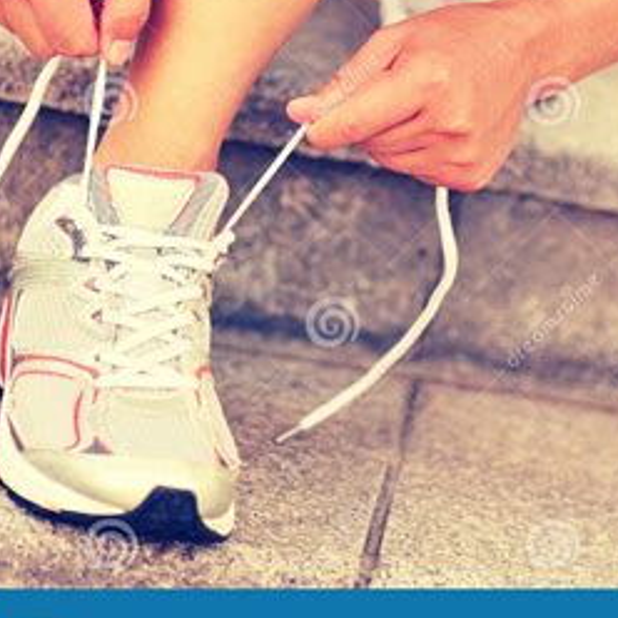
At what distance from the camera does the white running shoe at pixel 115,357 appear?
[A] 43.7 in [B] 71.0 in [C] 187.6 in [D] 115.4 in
A
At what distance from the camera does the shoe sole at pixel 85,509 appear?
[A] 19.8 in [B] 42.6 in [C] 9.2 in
B
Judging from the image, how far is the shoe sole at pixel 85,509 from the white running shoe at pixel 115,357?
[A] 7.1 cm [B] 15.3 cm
A
